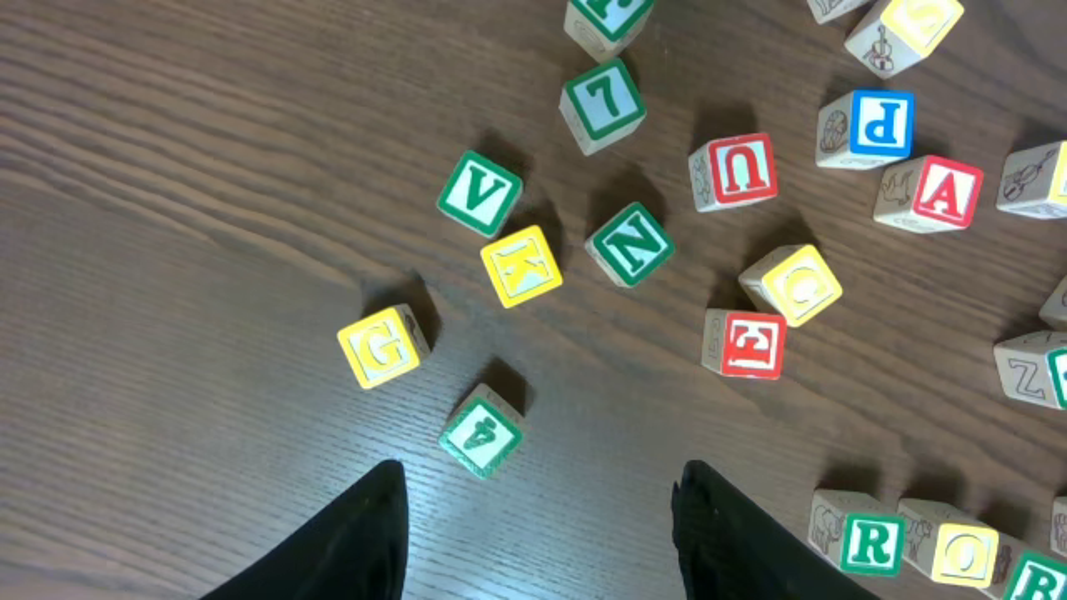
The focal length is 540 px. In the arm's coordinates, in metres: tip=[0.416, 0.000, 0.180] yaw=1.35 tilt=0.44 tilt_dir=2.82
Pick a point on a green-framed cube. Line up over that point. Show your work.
Green-framed cube: at (484, 190)
Spot straight below the gripper: (516, 360)
Gap right in the picture ≈ -0.016 m
Gap up in the picture ≈ 0.081 m
Picture right, in the arm's axes = (cos(yaw), sin(yaw)) = (cos(1.35), sin(1.35)) = (0.219, 0.976)
Picture up, in the arm's axes = (-sin(yaw), cos(yaw)) = (-0.976, 0.219)
Move = gap right · picture right + gap up · picture up = -0.016 · (0.219, 0.976) + 0.081 · (-0.976, 0.219) = (-0.083, 0.002) m
Goal = tip + move = (0.416, 0.000) + (-0.083, 0.002) = (0.333, 0.002) m
Length of the move = √((-0.083)² + 0.002²) = 0.083 m
Lined up before the move (within 0.02 m)? 0.083 ≥ 0.02, so no
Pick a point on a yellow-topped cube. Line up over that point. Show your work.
Yellow-topped cube: at (791, 284)
Spot straight below the gripper: (516, 360)
Gap right in the picture ≈ 0.127 m
Gap up in the picture ≈ 0.042 m
Picture right, in the arm's axes = (cos(yaw), sin(yaw)) = (cos(1.35), sin(1.35)) = (0.219, 0.976)
Picture up, in the arm's axes = (-sin(yaw), cos(yaw)) = (-0.976, 0.219)
Move = gap right · picture right + gap up · picture up = 0.127 · (0.219, 0.976) + 0.042 · (-0.976, 0.219) = (-0.013, 0.133) m
Goal = tip + move = (0.416, 0.000) + (-0.013, 0.133) = (0.403, 0.133) m
Length of the move = √((-0.013)² + 0.133²) = 0.134 m
Lined up before the move (within 0.02 m)? 0.134 ≥ 0.02, so no
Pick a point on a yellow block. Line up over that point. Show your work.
Yellow block: at (517, 257)
Spot straight below the gripper: (516, 360)
Gap right in the picture ≈ 0.000 m
Gap up in the picture ≈ 0.052 m
Picture right, in the arm's axes = (cos(yaw), sin(yaw)) = (cos(1.35), sin(1.35)) = (0.219, 0.976)
Picture up, in the arm's axes = (-sin(yaw), cos(yaw)) = (-0.976, 0.219)
Move = gap right · picture right + gap up · picture up = 0.000 · (0.219, 0.976) + 0.052 · (-0.976, 0.219) = (-0.051, 0.011) m
Goal = tip + move = (0.416, 0.000) + (-0.051, 0.011) = (0.365, 0.011) m
Length of the move = √((-0.051)² + 0.011²) = 0.052 m
Lined up before the move (within 0.02 m)? 0.052 ≥ 0.02, so no
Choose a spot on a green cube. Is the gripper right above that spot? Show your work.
Green cube: at (484, 435)
Spot straight below the gripper: (516, 360)
Gap right in the picture ≈ -0.016 m
Gap up in the picture ≈ -0.031 m
Picture right, in the arm's axes = (cos(yaw), sin(yaw)) = (cos(1.35), sin(1.35)) = (0.219, 0.976)
Picture up, in the arm's axes = (-sin(yaw), cos(yaw)) = (-0.976, 0.219)
Move = gap right · picture right + gap up · picture up = -0.016 · (0.219, 0.976) + (-0.031) · (-0.976, 0.219) = (0.027, -0.022) m
Goal = tip + move = (0.416, 0.000) + (0.027, -0.022) = (0.443, -0.022) m
Length of the move = √(0.027² + (-0.022)²) = 0.035 m
Lined up (within 0.02 m)? 0.035 ≥ 0.02, so no
